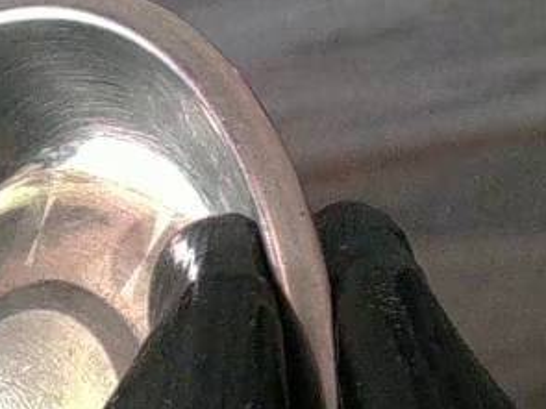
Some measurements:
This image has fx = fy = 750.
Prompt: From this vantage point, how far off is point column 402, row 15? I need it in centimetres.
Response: 25.7 cm

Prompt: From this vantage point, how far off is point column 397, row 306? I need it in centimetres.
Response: 7.3 cm

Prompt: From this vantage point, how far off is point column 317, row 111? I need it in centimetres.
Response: 22.6 cm

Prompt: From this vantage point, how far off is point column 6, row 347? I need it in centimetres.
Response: 14.3 cm

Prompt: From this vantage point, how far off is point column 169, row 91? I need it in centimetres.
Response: 11.2 cm

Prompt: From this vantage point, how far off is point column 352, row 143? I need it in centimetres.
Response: 21.2 cm

